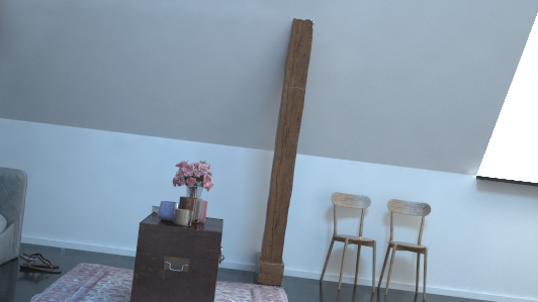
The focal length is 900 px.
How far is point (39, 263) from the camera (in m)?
5.71
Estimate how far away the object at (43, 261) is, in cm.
591.3
